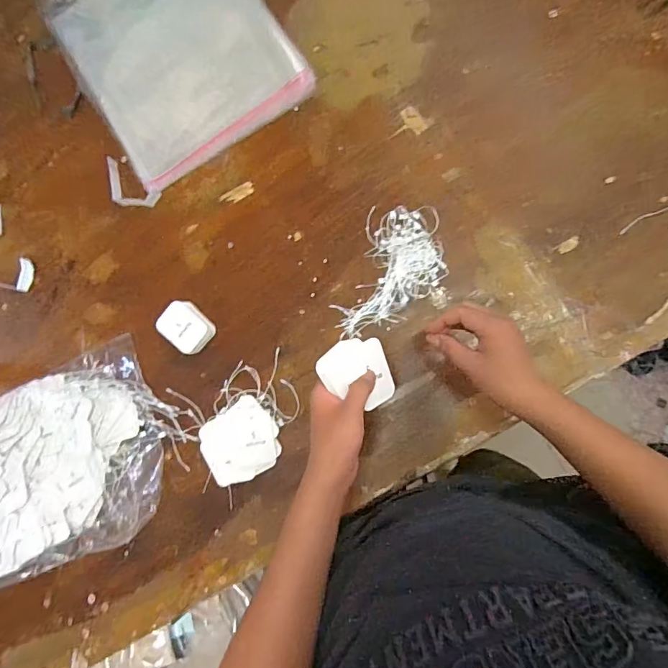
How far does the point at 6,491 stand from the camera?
0.64m

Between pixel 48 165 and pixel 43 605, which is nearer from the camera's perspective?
pixel 43 605

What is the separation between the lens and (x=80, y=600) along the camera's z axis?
0.65 metres

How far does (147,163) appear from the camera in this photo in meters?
0.70

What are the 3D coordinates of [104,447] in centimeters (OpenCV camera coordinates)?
(-33.1, 16.3, 65.1)

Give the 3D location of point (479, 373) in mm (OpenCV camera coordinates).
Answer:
(141, 37, 428)

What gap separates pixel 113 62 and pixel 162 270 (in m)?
0.34

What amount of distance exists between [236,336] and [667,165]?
24.68 inches

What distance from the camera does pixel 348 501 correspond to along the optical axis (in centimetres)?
59.4

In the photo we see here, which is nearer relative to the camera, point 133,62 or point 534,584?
point 534,584

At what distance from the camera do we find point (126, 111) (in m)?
0.70

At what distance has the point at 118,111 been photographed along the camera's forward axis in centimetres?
70.0

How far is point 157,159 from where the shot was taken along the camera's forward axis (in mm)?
694

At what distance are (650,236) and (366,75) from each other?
1.494 ft

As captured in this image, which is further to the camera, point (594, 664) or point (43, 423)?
point (43, 423)

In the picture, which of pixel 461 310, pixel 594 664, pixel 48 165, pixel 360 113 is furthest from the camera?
pixel 48 165

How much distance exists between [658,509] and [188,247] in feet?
2.10

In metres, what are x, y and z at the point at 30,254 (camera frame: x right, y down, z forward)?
(-0.491, -0.129, 0.722)

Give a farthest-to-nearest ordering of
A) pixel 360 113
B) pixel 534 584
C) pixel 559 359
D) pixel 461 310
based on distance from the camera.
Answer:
pixel 360 113
pixel 559 359
pixel 461 310
pixel 534 584

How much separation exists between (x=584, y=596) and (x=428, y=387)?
1.206ft

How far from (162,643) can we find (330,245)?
124.1 centimetres

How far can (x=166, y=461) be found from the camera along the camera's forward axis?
2.121 ft

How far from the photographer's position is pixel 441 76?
637 millimetres
